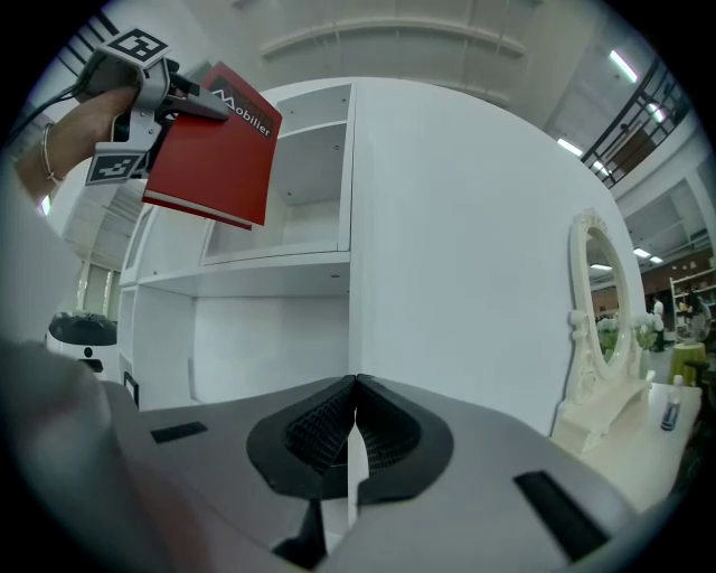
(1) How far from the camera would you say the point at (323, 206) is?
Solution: 50.8cm.
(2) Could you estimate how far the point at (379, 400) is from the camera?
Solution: 7.8cm.
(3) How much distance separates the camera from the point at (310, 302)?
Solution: 45.1cm.
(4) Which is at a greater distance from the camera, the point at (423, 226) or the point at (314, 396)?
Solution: The point at (423, 226).
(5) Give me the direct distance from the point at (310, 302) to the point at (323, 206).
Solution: 30.9cm.
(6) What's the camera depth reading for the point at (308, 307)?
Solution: 45.0cm.
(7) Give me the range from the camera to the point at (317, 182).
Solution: 43.4cm.
